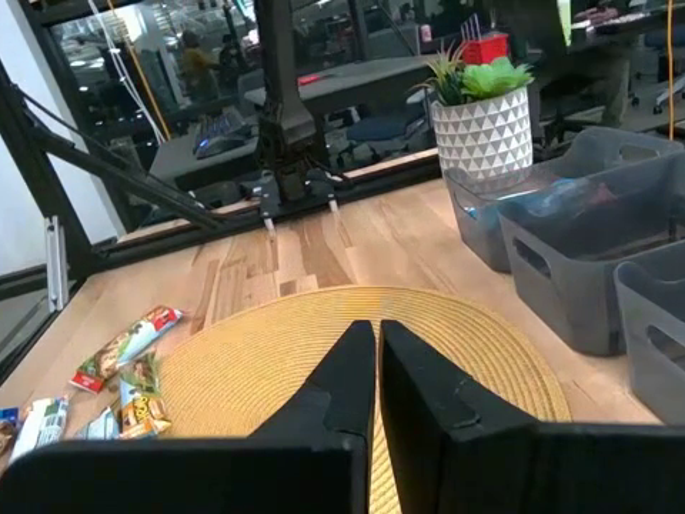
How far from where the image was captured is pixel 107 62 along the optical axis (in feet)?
9.815

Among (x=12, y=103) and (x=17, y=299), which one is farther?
(x=17, y=299)

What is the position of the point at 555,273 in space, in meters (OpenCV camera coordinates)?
(0.144, 0.011, 0.318)

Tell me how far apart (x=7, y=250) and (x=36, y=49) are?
1.254m

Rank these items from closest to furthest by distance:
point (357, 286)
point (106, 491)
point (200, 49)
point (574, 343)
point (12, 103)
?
point (106, 491), point (574, 343), point (357, 286), point (12, 103), point (200, 49)

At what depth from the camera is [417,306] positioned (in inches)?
16.93

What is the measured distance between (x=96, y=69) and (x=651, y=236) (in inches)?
134.56

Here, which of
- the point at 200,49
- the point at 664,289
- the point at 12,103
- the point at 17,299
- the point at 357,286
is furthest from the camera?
the point at 200,49

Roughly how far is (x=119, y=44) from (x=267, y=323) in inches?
126.25

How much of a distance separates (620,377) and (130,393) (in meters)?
0.373

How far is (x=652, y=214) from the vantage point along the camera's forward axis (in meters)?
0.439

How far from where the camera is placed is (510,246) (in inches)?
15.39

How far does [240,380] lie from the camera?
389 mm

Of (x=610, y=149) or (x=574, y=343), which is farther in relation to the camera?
(x=610, y=149)

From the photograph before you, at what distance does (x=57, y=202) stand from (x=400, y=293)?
0.518 m

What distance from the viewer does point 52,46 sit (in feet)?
9.347

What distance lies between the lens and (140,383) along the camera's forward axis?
402mm

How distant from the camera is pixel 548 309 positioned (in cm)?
35.7

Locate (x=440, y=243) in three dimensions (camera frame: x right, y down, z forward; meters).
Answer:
(0.112, -0.015, 0.538)

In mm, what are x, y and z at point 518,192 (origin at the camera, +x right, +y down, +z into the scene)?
(193, -71, 515)

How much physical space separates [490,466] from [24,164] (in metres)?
0.742

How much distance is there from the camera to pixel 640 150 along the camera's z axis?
45.6cm
